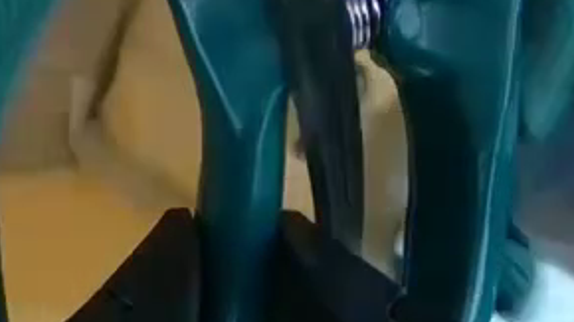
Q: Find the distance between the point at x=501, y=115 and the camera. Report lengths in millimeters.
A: about 109 mm
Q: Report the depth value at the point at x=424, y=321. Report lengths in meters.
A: about 0.072 m
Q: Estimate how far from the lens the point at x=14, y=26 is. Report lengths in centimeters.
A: about 9.2 cm
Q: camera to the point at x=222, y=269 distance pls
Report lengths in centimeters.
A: about 9.4 cm
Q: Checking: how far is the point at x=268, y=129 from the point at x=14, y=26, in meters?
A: about 0.042 m
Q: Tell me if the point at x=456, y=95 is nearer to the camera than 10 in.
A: yep
